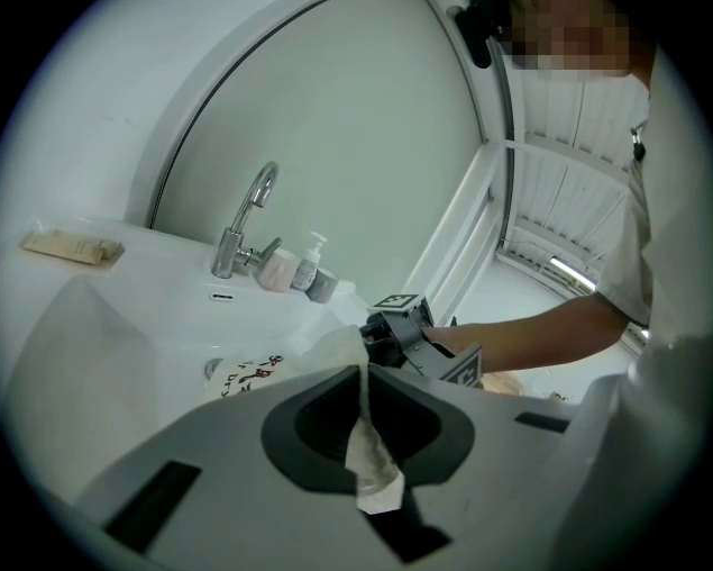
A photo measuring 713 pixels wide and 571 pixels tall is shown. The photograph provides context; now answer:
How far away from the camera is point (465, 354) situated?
0.132 metres

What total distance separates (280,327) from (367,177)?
70.1 centimetres

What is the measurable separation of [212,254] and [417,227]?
118.0cm

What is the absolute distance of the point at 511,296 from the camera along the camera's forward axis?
3096 mm

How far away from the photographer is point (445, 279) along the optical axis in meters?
2.170

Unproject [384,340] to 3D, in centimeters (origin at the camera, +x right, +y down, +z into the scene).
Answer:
(3.1, 6.1, 18.1)

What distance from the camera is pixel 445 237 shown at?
1.339 m

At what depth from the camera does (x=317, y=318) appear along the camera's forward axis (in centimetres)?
51.2

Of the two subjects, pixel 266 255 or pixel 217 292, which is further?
pixel 266 255

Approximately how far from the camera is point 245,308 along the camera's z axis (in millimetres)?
349

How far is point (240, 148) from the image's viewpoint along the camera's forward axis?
35.2 cm

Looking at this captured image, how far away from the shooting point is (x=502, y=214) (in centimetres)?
215.8

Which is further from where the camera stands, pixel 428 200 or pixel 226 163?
pixel 428 200

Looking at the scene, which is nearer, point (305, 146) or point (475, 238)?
point (305, 146)

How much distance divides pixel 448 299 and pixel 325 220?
2.128m

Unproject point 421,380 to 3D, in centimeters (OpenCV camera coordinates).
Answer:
(3.6, 5.3, 8.3)

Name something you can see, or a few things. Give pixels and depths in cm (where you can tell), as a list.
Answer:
- tan bar (72, 250)
- chrome faucet (225, 254): 30.8 cm

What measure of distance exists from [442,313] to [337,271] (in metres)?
1.938
